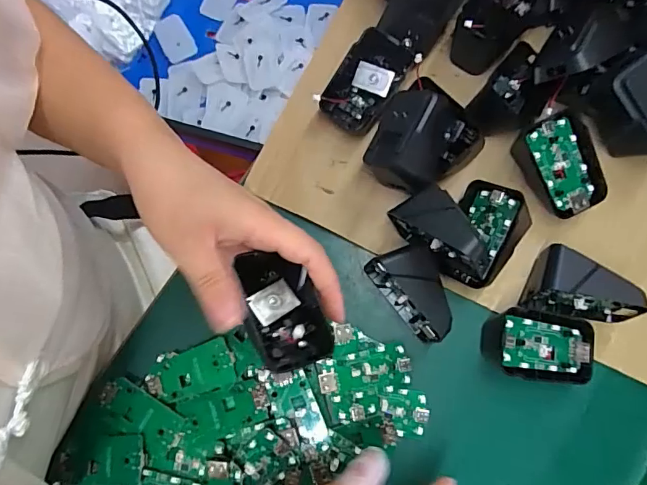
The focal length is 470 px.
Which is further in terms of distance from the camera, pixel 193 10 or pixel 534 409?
pixel 193 10

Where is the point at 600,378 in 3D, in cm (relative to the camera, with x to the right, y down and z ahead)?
(19.2, 9.4, 32.5)

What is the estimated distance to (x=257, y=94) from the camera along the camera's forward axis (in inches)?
25.03

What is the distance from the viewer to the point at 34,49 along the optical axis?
0.28 metres

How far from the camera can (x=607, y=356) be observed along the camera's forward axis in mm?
327

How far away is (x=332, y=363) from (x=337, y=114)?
0.610ft

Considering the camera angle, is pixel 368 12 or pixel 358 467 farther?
pixel 368 12

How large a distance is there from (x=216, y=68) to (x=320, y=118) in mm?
354

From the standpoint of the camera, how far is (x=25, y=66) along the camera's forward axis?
0.27 meters

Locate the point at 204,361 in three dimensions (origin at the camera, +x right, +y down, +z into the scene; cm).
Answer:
(-8.3, 8.4, 32.5)

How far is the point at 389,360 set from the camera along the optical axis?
1.071 feet

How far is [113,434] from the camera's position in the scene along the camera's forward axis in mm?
319

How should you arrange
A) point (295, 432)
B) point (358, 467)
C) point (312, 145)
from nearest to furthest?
1. point (358, 467)
2. point (295, 432)
3. point (312, 145)

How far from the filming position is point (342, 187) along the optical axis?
0.35 meters

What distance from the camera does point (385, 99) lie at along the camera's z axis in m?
0.35

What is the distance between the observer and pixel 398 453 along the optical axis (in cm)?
31.8

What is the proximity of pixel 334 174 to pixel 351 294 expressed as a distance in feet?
0.30

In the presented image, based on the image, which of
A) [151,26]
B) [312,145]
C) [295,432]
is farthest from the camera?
[151,26]

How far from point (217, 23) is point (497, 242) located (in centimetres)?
56.2

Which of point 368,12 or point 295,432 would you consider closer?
point 295,432

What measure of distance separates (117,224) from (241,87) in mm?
273

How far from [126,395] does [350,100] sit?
0.27 metres

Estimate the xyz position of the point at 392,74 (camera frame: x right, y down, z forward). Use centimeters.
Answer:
(5.1, -12.4, 34.5)
